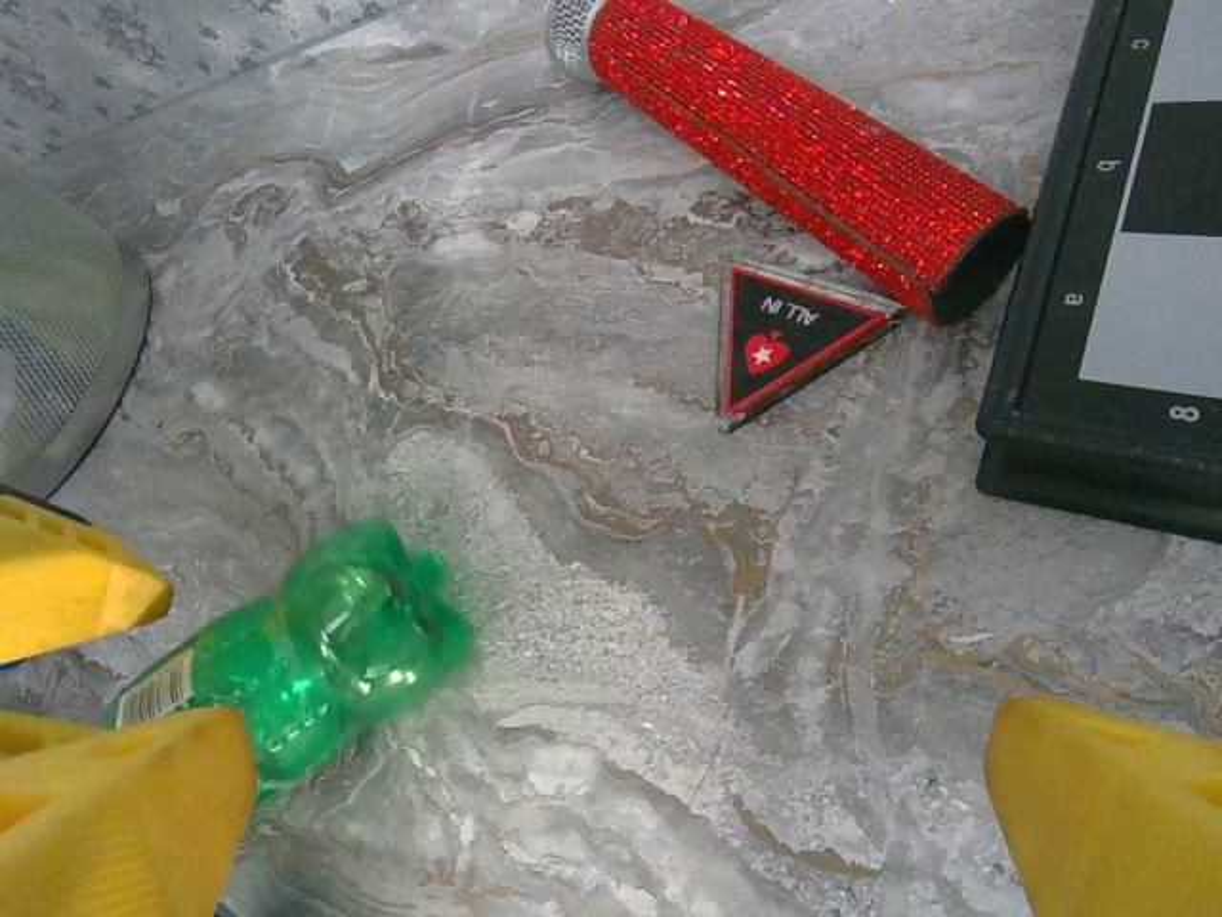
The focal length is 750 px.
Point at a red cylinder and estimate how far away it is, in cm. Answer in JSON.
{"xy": [930, 234], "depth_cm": 20.5}
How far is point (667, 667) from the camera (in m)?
0.23
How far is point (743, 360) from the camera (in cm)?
24.8
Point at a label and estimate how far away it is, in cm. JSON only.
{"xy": [163, 692], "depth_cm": 22.5}
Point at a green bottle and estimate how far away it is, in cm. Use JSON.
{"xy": [354, 640], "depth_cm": 21.9}
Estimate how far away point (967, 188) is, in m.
0.21
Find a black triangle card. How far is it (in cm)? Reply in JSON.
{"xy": [791, 329], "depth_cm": 24.5}
